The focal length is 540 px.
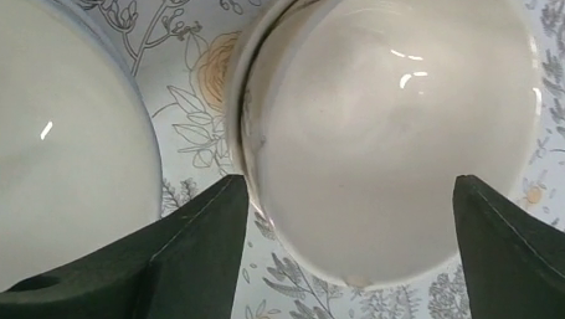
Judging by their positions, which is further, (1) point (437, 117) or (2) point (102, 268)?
(1) point (437, 117)

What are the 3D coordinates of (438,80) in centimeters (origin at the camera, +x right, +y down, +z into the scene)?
(6.6, -3.4, 21.8)

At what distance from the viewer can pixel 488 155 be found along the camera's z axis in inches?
8.21

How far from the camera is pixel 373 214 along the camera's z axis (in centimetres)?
21.6

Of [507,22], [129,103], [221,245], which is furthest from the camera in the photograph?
[507,22]

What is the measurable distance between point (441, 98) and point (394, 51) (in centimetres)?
2.9

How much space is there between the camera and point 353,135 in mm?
234

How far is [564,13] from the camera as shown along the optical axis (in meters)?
0.298

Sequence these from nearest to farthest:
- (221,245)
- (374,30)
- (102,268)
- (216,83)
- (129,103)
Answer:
(102,268), (221,245), (129,103), (374,30), (216,83)

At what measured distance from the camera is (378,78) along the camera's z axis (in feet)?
0.747

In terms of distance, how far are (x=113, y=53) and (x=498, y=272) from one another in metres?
0.174

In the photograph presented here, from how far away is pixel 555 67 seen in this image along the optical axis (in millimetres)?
311

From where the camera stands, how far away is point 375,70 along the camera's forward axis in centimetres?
22.6

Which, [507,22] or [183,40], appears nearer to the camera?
[507,22]

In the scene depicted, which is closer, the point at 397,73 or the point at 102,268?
the point at 102,268

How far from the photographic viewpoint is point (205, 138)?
25.0 centimetres

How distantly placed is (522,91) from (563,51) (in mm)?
148

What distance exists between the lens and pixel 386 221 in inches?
8.41

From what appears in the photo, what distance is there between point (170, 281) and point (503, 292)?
0.060m

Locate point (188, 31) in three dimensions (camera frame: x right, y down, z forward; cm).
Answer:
(-3.9, -5.5, 23.0)

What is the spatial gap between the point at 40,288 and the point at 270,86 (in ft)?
0.301

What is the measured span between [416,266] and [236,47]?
0.120 meters

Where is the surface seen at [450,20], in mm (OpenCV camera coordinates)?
(64, -53, 195)
